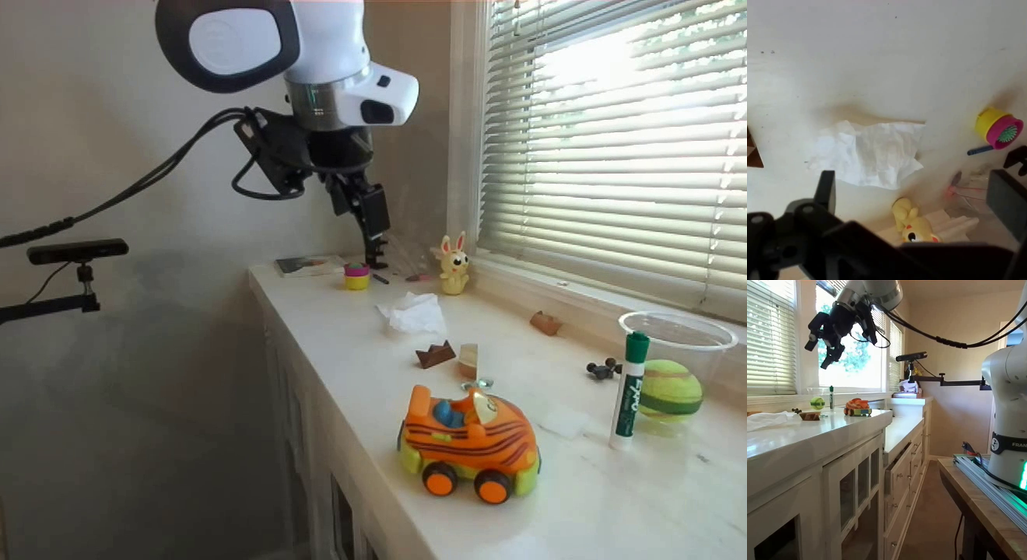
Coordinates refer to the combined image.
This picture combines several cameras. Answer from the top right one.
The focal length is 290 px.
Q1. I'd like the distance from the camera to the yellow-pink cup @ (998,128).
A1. Roughly 18.6 inches from the viewpoint.

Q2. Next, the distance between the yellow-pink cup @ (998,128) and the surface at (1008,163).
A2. Approximately 9.3 inches.

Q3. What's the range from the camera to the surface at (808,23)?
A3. I'd say 10.1 inches.

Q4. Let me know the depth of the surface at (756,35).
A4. It's about 9.5 inches away.

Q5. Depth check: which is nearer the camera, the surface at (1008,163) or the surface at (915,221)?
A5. The surface at (915,221) is closest.

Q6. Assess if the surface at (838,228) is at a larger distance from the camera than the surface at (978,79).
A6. No.

